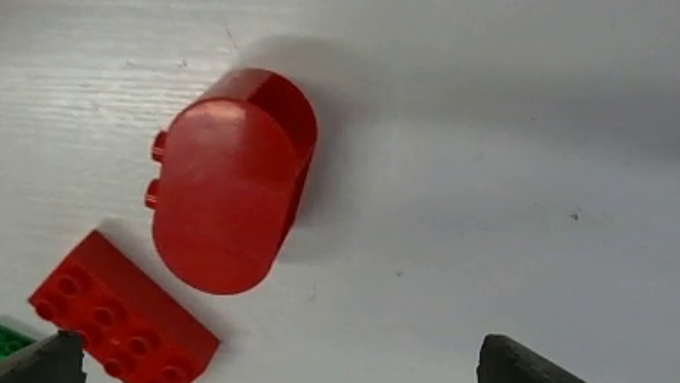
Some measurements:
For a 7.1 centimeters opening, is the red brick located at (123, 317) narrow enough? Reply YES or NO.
YES

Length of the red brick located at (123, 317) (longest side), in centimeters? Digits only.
6.2

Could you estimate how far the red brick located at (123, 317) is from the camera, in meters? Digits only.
0.245

